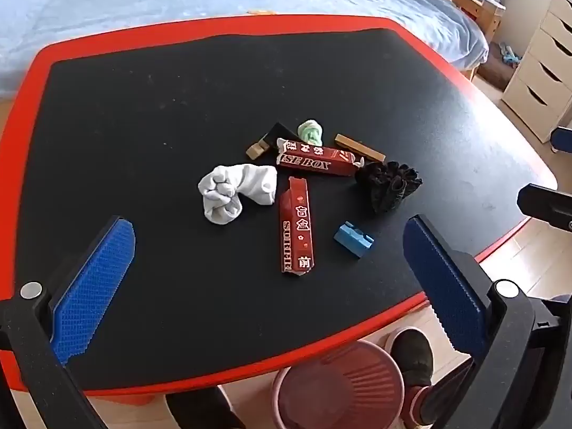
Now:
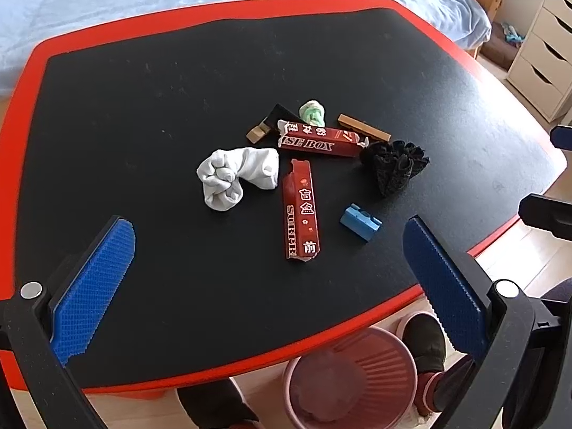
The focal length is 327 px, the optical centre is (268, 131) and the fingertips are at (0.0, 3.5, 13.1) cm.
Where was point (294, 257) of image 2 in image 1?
[289, 270]
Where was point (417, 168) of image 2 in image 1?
[410, 189]
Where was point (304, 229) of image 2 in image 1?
[299, 244]
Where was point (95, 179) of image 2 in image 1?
[96, 185]
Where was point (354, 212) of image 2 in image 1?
[347, 230]
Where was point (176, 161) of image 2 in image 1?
[176, 172]
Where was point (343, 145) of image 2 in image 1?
[340, 164]
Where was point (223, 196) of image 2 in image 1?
[222, 210]
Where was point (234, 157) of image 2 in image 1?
[234, 173]
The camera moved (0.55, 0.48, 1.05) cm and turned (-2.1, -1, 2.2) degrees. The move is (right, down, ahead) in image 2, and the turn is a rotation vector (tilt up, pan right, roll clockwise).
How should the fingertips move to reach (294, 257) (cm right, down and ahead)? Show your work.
Match in image 1: (289, 270)
Lens distortion: small
Corrected for the turn = (289, 270) rotated by (2.1, 1, -2.2) degrees = (299, 255)
Shift in x = 299 - 294 = 5 px, too small to triangulate
Depth by eye ~ 23.7 cm
Right of the camera ~ 2.0 cm
Down from the camera ~ 9.7 cm
Offset = (right, down, depth) - fingertips = (2.0, 9.7, 23.7) - (0.0, 3.5, 13.1) = (2.0, 6.2, 10.6) cm
Would closing now pinch that exact spot? no
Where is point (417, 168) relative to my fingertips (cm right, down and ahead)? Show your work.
Match in image 1: (410, 189)
Lens distortion: too large to triangulate
Depth by eye ~ 28.3 cm
Right of the camera ~ 13.9 cm
Down from the camera ~ 3.5 cm
Offset = (right, down, depth) - fingertips = (13.9, 3.5, 28.3) - (0.0, 3.5, 13.1) = (13.9, 0.0, 15.2) cm
Would closing now pinch that exact spot? no
